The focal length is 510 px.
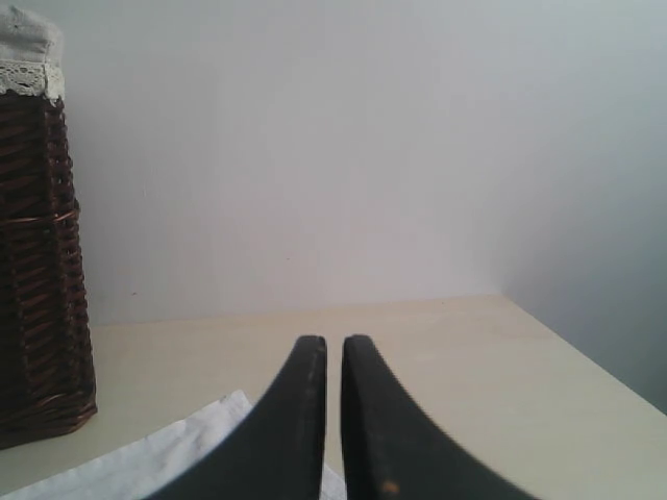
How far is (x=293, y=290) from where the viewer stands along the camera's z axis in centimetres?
73.0

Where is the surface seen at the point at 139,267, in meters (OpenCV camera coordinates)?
(-0.253, 0.049, 0.678)

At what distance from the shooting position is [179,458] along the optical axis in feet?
1.486

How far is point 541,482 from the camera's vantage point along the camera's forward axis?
1.406ft

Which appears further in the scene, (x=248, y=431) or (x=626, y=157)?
(x=626, y=157)

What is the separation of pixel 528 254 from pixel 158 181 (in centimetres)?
54.4

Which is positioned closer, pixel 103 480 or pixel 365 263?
pixel 103 480

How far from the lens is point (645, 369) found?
90.5cm

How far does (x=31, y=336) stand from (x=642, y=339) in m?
0.904

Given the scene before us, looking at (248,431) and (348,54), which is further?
(348,54)

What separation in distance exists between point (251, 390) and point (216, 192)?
0.840 feet

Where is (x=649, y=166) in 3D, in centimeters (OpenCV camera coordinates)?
(47.5, -9.5, 77.5)

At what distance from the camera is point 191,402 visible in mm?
531

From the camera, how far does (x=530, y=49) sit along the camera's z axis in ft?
2.240

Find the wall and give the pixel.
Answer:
(344,157)

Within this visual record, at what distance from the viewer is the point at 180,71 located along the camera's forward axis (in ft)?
2.005

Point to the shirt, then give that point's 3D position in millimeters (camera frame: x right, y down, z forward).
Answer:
(157, 458), at (-152, 201, 454)

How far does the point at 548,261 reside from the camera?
2.613 ft

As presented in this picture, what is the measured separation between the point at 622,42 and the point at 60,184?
28.03 inches
